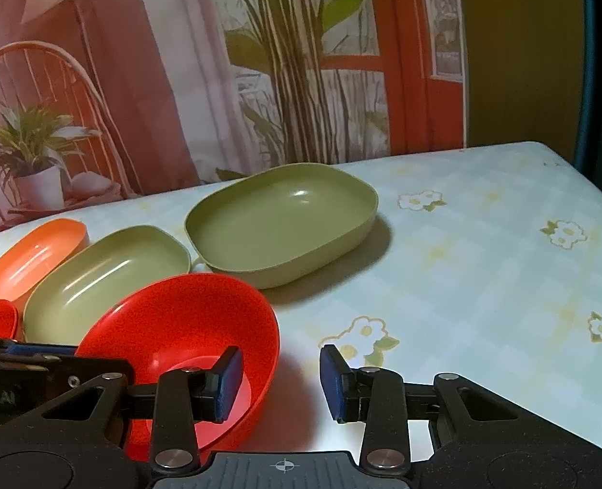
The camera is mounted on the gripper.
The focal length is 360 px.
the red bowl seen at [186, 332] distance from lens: 18cm
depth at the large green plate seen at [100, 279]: 29cm
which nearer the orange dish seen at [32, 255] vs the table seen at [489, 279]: The table
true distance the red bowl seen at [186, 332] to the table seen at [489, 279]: 20cm
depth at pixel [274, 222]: 32cm
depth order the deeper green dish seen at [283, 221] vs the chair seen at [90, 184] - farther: The chair
